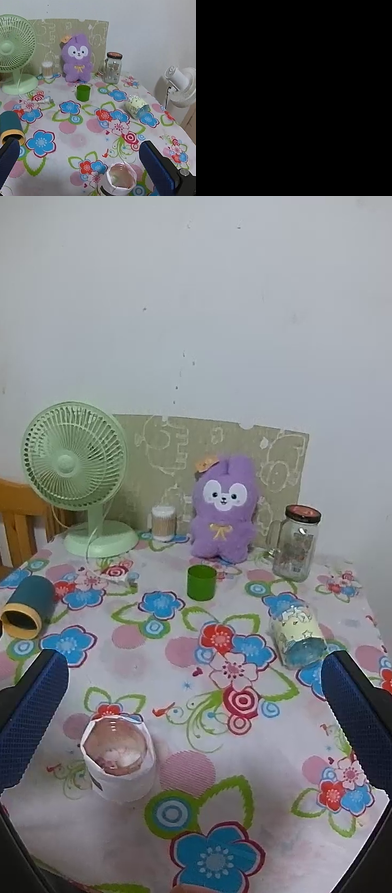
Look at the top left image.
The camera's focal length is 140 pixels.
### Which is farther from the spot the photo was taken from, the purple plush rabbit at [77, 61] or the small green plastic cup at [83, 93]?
the purple plush rabbit

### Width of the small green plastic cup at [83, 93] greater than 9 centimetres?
no

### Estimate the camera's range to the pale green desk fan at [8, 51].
roughly 42.2 centimetres

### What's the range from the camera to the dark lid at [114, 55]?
roughly 60.7 centimetres

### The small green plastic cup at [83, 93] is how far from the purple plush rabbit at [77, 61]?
roughly 17.8 centimetres

